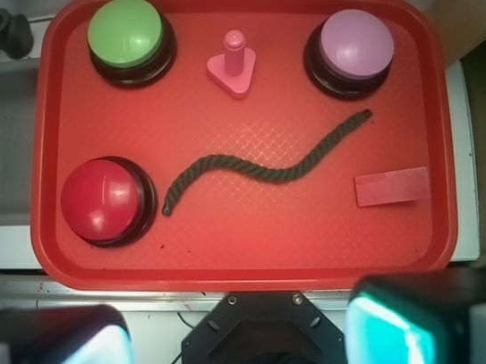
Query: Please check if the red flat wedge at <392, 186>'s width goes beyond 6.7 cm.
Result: No
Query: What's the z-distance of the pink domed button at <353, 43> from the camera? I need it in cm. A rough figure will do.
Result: Around 26 cm
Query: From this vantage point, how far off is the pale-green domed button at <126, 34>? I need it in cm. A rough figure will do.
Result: Around 26 cm
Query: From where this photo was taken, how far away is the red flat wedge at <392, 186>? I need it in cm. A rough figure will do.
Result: Around 28 cm
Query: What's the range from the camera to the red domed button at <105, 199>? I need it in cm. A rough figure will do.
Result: Around 24 cm
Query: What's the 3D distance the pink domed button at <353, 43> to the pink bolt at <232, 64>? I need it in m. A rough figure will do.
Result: Around 0.11 m
